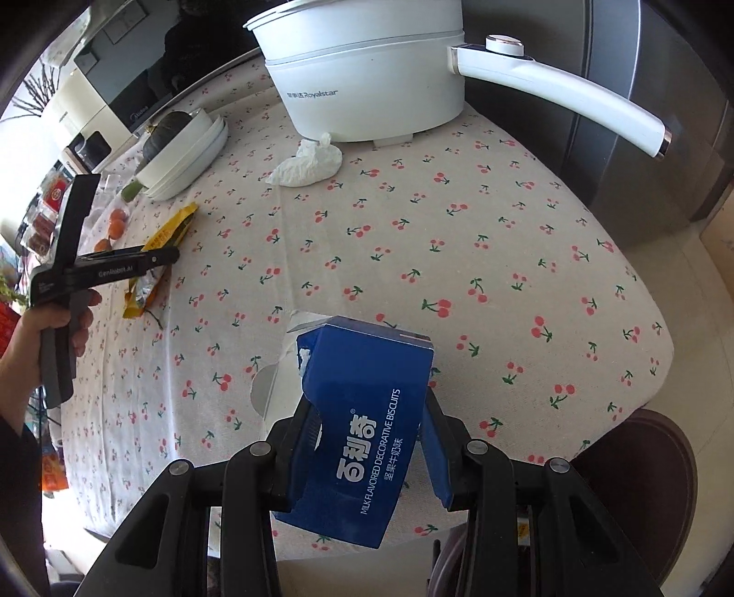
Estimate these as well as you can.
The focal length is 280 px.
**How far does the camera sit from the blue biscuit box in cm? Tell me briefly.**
About 9.9cm from the camera.

